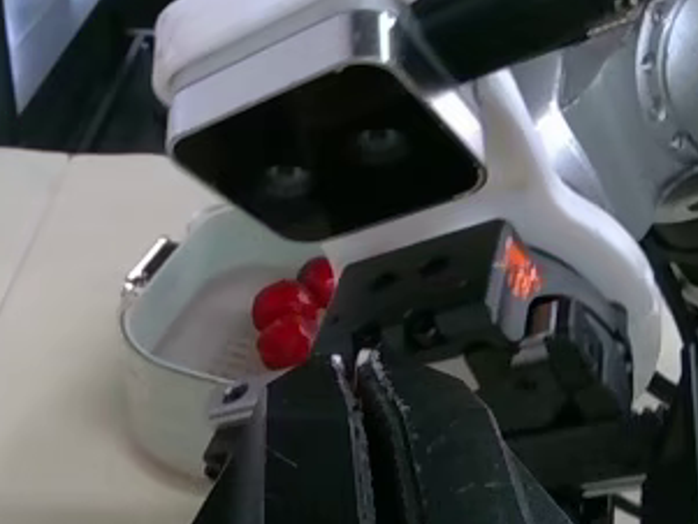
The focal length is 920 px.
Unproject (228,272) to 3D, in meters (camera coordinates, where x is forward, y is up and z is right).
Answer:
(0.482, -0.005, -0.064)

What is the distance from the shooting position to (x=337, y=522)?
0.215 feet

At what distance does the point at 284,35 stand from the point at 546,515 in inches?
3.50

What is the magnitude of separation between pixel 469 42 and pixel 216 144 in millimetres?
41

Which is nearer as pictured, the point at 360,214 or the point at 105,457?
the point at 360,214

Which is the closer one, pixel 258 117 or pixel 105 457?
pixel 258 117

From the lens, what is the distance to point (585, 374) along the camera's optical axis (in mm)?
153

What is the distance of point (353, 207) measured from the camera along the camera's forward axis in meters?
0.158

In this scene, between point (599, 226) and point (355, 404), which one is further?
point (599, 226)

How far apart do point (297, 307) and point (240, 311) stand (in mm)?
46

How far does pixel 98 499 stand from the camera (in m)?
0.389

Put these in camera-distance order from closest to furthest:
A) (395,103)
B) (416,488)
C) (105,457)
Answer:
(416,488), (395,103), (105,457)

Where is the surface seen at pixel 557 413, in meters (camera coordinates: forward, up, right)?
(0.159, -0.026, 0.036)

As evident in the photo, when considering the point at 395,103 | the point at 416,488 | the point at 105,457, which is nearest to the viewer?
the point at 416,488

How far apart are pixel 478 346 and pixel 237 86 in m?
0.056

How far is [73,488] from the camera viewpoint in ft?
1.287

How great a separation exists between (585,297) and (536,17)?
0.180ft

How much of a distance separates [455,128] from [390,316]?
32 mm

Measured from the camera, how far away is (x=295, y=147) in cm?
14.6

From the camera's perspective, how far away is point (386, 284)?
0.162 m

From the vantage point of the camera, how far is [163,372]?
36.1 cm

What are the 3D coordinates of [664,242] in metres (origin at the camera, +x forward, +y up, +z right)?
(0.284, 0.006, 0.094)

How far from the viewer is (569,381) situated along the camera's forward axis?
0.154 meters
